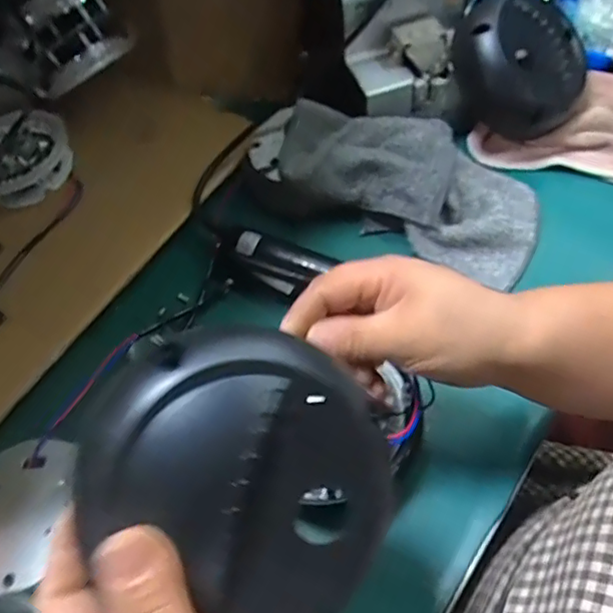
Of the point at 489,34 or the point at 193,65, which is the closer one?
the point at 489,34

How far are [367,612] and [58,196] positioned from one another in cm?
47.6

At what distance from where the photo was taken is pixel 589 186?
0.546 metres

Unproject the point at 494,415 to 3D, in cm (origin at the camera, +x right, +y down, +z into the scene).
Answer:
(14.4, 8.4, 44.7)

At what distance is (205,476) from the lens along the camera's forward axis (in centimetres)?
21.5

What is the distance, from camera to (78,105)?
2.038 feet

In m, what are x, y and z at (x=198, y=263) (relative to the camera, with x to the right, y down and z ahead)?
(-0.097, -0.038, 0.523)

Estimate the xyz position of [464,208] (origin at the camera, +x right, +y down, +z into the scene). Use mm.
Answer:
(141, -87, 521)

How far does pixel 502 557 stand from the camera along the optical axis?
0.388 meters

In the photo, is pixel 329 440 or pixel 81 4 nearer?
pixel 329 440

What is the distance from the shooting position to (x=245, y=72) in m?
0.622

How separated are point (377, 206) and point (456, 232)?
0.073 meters

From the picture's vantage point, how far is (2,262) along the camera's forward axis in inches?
21.58

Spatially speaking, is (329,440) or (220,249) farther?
(220,249)

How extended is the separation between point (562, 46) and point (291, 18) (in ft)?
0.859

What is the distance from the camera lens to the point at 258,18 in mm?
597

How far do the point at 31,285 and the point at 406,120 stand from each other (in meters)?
0.370

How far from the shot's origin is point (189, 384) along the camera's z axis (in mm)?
223

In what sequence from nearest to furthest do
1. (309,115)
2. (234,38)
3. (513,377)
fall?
1. (513,377)
2. (309,115)
3. (234,38)

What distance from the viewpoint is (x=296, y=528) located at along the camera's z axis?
0.229 meters

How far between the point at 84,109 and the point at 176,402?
20.00 inches

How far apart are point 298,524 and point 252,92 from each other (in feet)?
1.679

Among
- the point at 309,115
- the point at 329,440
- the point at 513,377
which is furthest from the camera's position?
the point at 309,115
